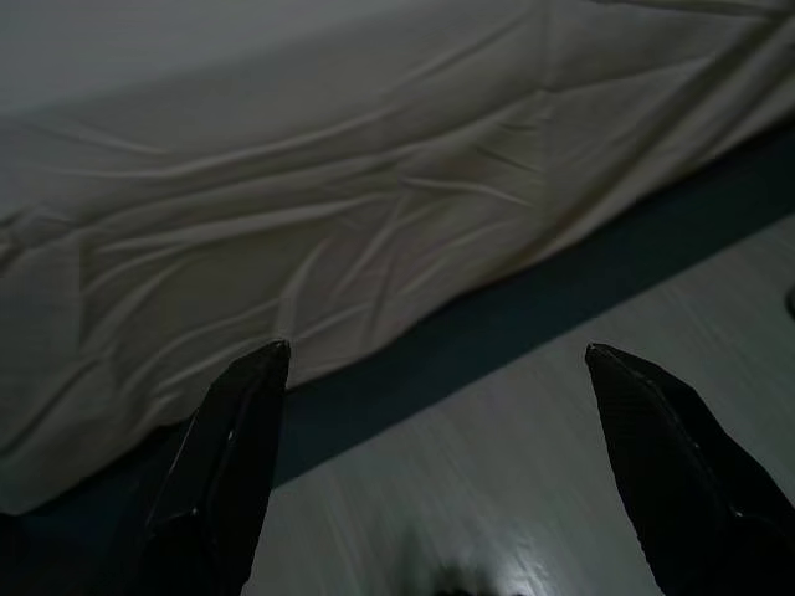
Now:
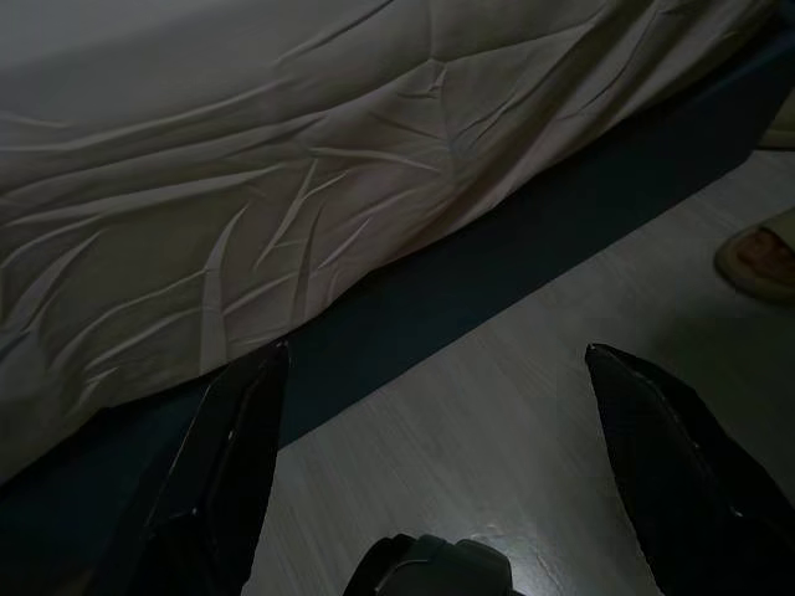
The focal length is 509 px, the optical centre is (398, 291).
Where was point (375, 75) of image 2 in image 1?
[484, 105]
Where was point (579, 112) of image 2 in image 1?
[679, 146]
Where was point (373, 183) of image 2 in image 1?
[463, 215]
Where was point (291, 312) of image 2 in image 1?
[360, 340]
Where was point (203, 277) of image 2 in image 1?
[278, 305]
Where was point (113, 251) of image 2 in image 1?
[196, 278]
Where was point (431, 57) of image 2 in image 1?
[541, 88]
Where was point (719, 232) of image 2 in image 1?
[794, 270]
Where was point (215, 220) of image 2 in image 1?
[301, 249]
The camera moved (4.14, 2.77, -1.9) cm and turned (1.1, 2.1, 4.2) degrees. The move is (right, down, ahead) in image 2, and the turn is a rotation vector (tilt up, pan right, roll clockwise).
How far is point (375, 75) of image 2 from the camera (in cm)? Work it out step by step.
Match in image 1: (484, 105)
Lens distortion: small
With the camera's turn undone = (484, 105) rotated by (-1.1, -2.1, -4.2) degrees = (451, 112)
Shift in x = 451 − 375 = 76 px
Pixels from centre = 451 − 398 = 53 px
Depth = (focal length × move right − pixels from centre × move ahead) ÷ shift = (509 × 4.14 − 53 × (-1.9)) ÷ 76 = (2107.26 − (-100.7)) ÷ 76 = 2207.96 ÷ 76 = 29.1 cm
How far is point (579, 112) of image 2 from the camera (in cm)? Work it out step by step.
Match in image 1: (679, 146)
Lens distortion: small
With the camera's turn undone = (679, 146) rotated by (-1.1, -2.1, -4.2) degrees = (643, 140)
Shift in x = 643 − 579 = 64 px
Pixels from centre = 643 − 398 = 245 px
Depth = (focal length × move right − pixels from centre × move ahead) ÷ shift = (509 × 4.14 − 245 × (-1.9)) ÷ 64 = (2107.26 − (-465.5)) ÷ 64 = 2572.76 ÷ 64 = 40.2 cm
